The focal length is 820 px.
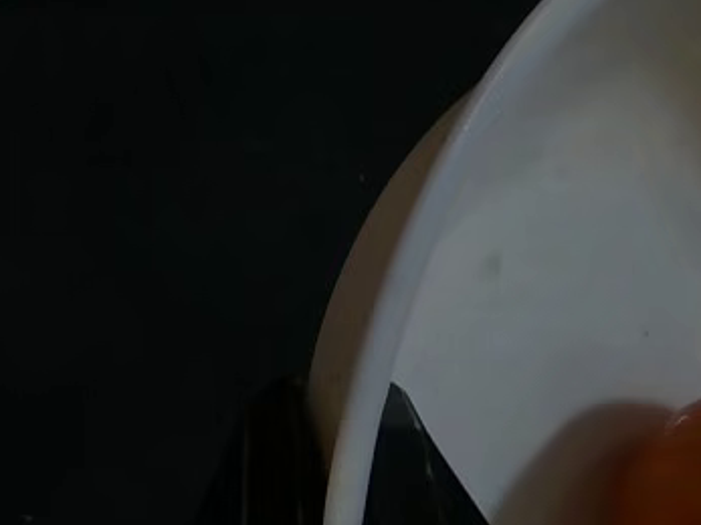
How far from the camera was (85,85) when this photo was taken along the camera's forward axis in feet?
2.111

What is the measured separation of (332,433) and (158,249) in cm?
61.1

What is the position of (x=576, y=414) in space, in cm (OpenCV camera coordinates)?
(3.6, 2.5, 13.9)

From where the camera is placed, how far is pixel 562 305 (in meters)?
0.134

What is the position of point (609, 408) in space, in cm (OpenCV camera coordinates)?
(4.3, 2.4, 14.3)

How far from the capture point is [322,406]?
0.081 meters

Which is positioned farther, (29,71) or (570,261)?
(29,71)

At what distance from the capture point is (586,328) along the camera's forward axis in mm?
138

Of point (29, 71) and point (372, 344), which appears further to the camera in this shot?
point (29, 71)

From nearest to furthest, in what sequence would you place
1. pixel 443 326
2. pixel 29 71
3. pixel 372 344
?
pixel 372 344 → pixel 443 326 → pixel 29 71

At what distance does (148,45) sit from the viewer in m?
0.672

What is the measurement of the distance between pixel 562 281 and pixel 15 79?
58.8 centimetres

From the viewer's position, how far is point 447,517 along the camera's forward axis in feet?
0.248

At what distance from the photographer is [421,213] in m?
0.073

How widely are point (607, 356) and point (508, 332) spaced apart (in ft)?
0.076

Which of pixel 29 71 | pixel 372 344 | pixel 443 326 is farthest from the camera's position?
pixel 29 71

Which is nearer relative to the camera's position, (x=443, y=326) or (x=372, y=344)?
(x=372, y=344)

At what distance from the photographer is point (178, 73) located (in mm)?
684

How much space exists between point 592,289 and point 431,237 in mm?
71

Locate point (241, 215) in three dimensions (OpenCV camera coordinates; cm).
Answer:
(-9.6, -4.1, 70.3)

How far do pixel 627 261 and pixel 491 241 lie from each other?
32mm

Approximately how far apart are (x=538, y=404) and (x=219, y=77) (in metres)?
0.616

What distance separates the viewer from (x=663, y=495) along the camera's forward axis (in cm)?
13.5
